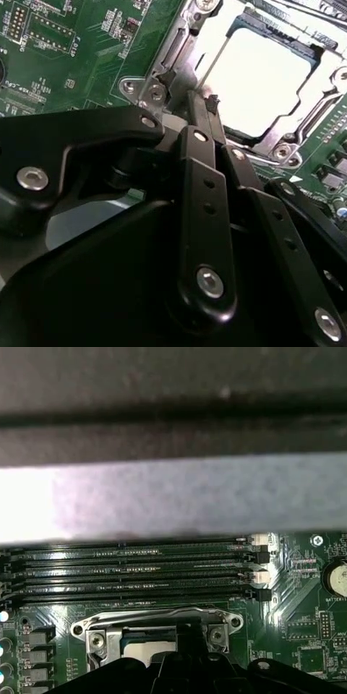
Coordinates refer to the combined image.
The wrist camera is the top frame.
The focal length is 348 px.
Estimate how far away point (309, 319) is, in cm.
6.4
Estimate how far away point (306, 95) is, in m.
0.156
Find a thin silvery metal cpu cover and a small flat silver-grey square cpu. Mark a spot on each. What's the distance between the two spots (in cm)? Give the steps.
Thin silvery metal cpu cover: pixel (345, 81), depth: about 15.1 cm
Small flat silver-grey square cpu: pixel (262, 82), depth: about 15.1 cm
Offset across the image: about 3.7 cm
Depth offset = 15.1 - 15.1 = 0.0 cm
Total distance = sqrt(offset across the image^2 + depth offset^2) = sqrt(3.7^2 + 0.0^2) = 3.7 cm
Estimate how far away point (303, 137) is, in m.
0.169
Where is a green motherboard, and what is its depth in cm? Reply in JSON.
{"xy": [20, 22], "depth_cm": 14.9}
